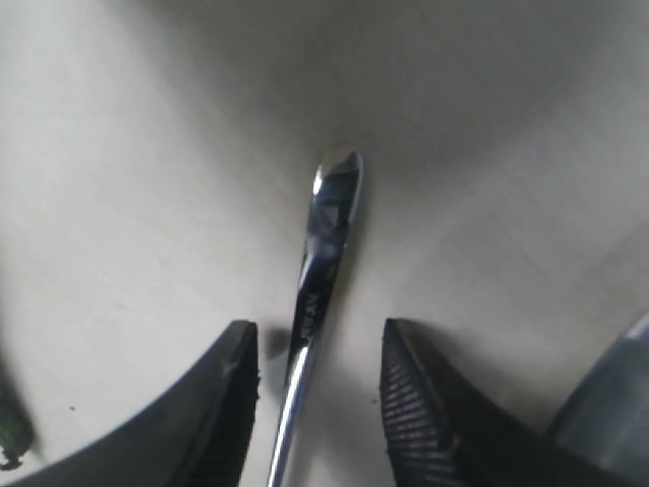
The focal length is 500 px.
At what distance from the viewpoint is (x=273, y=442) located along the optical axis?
13.4 cm

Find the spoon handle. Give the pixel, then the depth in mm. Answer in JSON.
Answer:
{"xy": [322, 249], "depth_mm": 115}

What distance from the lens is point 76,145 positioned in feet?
0.40

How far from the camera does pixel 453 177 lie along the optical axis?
0.354ft

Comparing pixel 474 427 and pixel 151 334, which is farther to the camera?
pixel 151 334

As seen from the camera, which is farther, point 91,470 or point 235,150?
point 235,150

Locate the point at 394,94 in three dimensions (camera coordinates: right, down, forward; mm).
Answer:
(15, -27, 105)

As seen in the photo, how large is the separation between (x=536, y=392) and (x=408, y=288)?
0.04m

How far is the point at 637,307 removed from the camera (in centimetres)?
10.8

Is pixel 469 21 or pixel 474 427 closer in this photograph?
pixel 474 427

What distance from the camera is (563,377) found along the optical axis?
115 mm

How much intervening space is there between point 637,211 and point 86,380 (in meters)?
0.14

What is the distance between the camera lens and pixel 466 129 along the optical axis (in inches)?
4.12

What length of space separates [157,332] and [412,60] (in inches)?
3.64

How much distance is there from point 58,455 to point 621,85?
0.17 meters

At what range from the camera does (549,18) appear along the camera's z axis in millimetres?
97

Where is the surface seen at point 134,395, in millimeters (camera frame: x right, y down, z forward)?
(-52, 47, 139)

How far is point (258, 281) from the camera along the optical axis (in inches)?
4.84
